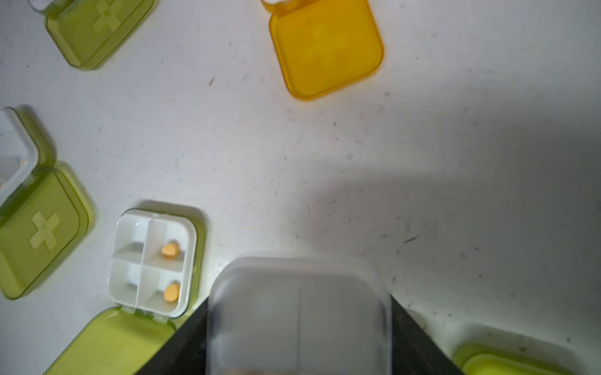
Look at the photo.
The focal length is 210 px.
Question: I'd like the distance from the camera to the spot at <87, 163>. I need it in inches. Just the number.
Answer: 7.4

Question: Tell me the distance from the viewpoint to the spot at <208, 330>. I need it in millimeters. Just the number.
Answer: 76

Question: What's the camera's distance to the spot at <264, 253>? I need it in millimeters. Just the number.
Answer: 157

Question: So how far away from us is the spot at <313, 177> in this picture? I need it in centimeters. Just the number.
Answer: 15.5

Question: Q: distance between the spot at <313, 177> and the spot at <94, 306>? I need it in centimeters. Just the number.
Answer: 21.0

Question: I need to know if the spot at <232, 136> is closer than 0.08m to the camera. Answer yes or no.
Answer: No.

